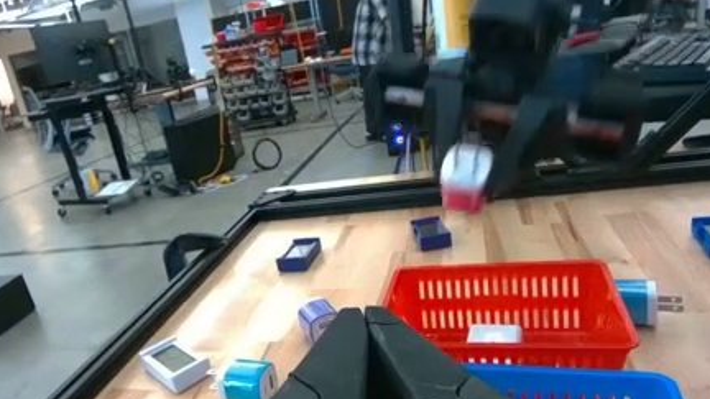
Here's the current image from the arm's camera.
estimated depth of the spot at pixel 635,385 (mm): 268
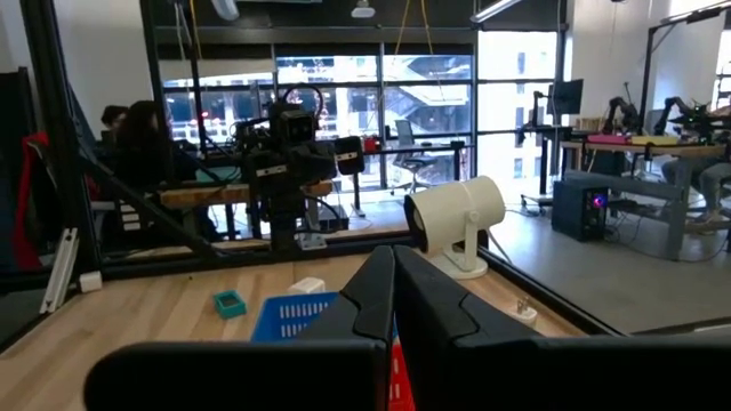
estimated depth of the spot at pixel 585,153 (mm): 3318
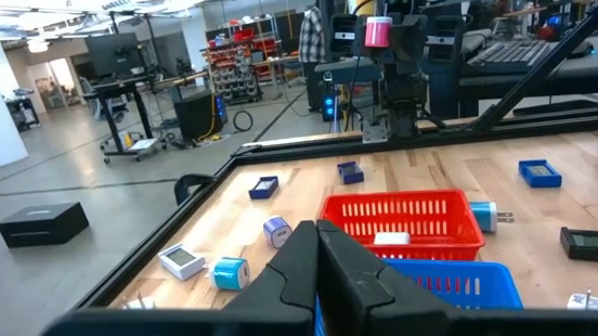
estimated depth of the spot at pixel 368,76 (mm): 1048
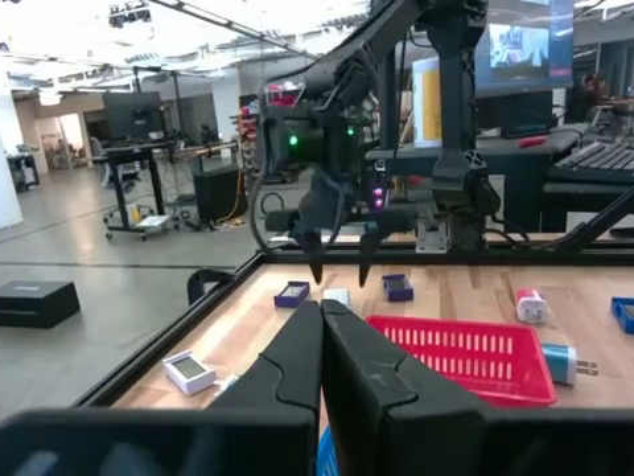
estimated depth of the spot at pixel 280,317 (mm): 582
